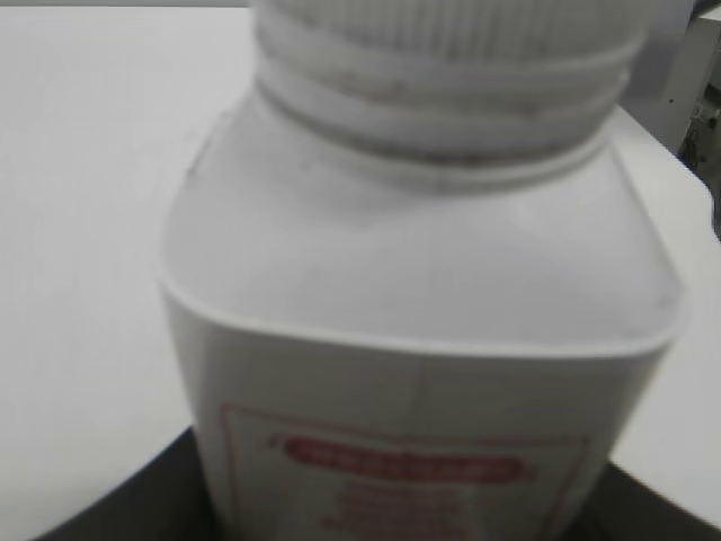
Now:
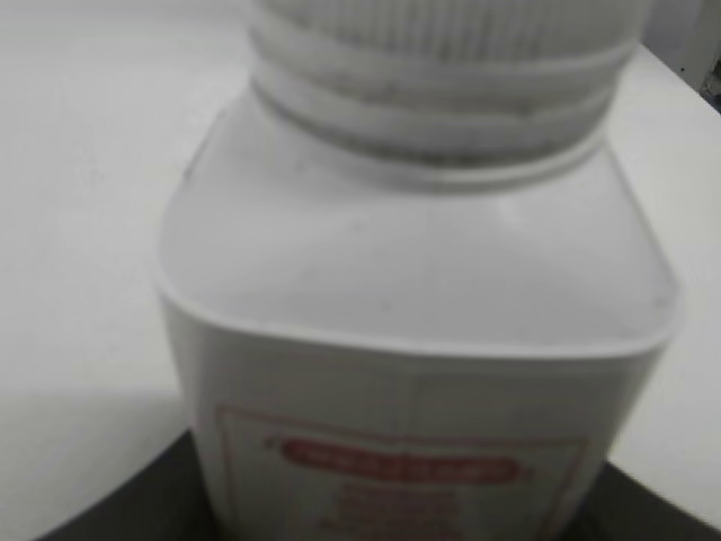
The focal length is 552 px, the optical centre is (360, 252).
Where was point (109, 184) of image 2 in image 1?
[134, 271]
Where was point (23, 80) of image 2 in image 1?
[49, 171]
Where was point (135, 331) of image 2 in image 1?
[164, 416]
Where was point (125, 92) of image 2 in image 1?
[144, 179]
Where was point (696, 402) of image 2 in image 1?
[674, 464]
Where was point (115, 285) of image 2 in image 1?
[144, 371]
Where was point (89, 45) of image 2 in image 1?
[108, 132]
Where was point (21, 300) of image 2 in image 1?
[61, 389]
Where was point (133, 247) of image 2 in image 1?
[158, 333]
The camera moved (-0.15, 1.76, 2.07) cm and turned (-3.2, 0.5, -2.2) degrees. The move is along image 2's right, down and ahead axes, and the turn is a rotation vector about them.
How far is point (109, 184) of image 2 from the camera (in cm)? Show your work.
Match in image 1: (134, 271)
Lens distortion: small
With the camera's turn undone = (134, 271) rotated by (3.2, -0.5, 2.2) degrees = (128, 231)
Shift in y = 231 - 184 = 47 px
Pixels from centre = 231 - 252 = -21 px
Depth = (focal length * move down - pixels from centre * move ahead) / shift = (552 * 1.76 - (-21) * 2.07) / 47 = (971.52 - (-43.47)) / 47 = 1014.99 / 47 = 21.6 cm
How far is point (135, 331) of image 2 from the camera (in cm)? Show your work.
Match in image 1: (164, 416)
Lens distortion: small
With the camera's turn undone = (164, 416) rotated by (3.2, -0.5, 2.2) degrees = (156, 376)
Shift in y = 376 - 331 = 45 px
Pixels from centre = 376 - 252 = 124 px
Depth = (focal length * move down - pixels from centre * move ahead) / shift = (552 * 1.76 - 124 * 2.07) / 45 = (971.52 - 256.68) / 45 = 714.84 / 45 = 15.9 cm
